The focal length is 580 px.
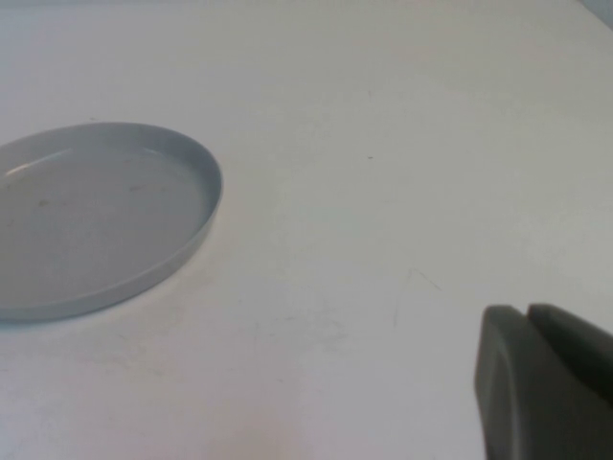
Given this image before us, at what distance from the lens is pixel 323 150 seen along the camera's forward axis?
0.50 meters

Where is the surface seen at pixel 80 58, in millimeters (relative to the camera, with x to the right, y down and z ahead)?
(-253, -208, 663)

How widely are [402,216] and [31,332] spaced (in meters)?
0.26

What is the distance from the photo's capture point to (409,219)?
422 millimetres

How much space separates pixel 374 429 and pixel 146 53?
1.749 feet

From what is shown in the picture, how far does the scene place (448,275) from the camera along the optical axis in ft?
1.24

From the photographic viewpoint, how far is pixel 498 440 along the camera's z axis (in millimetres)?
107

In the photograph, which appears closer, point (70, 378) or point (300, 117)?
point (70, 378)

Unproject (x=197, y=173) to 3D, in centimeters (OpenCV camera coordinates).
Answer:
(-8.6, -5.5, 46.7)

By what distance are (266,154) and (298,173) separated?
0.133ft

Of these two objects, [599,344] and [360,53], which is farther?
[360,53]

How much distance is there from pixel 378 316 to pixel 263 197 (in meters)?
0.15

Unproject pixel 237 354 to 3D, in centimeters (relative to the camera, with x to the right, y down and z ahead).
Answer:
(-3.9, 6.4, 33.2)

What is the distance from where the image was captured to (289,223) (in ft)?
1.39

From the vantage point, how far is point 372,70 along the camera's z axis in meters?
0.62

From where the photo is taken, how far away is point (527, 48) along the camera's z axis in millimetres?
645

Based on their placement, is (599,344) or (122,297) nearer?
(599,344)

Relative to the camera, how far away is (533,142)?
0.50 metres

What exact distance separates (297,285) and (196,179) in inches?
5.65

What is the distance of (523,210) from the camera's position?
0.43 metres

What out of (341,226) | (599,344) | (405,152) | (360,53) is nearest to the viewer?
(599,344)

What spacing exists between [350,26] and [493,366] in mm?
670

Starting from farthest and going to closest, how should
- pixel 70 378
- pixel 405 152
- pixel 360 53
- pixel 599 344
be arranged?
1. pixel 360 53
2. pixel 405 152
3. pixel 70 378
4. pixel 599 344
